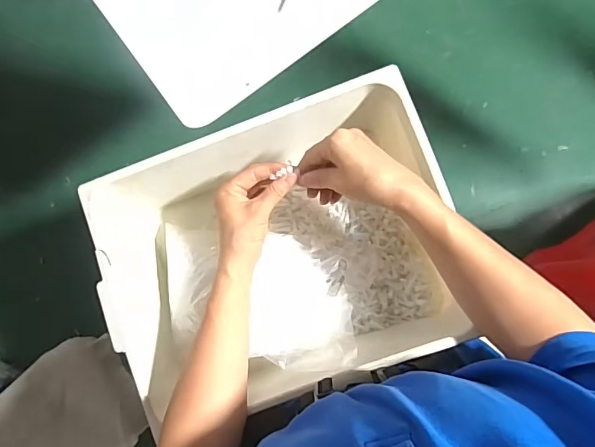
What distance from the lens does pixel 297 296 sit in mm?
524

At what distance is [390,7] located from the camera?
1090 mm

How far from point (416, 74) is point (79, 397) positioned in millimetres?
1032

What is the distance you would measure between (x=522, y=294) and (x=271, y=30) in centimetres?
31.8

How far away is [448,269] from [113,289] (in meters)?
0.337

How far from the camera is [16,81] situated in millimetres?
1035

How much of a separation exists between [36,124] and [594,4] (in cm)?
129.6

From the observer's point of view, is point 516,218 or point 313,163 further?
point 516,218

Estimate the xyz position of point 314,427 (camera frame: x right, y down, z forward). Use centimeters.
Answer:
(1.3, 15.2, 32.2)

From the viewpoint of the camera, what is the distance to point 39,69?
1.047 metres

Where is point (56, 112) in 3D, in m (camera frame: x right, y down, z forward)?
(-0.576, -0.263, 1.059)

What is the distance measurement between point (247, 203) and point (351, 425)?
247mm

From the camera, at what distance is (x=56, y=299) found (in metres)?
1.058

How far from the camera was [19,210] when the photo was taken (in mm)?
1067

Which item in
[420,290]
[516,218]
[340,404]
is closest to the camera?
[340,404]

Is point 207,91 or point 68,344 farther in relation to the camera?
point 68,344

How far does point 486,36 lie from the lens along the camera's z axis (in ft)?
3.467

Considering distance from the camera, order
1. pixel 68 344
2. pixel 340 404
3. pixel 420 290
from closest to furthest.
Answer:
pixel 340 404, pixel 420 290, pixel 68 344

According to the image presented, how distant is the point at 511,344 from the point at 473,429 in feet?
0.467

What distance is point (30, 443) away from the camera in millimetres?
823

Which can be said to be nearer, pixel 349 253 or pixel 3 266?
pixel 349 253

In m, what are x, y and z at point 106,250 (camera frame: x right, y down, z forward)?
(-0.202, 0.029, 0.463)

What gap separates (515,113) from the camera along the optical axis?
3.416 ft
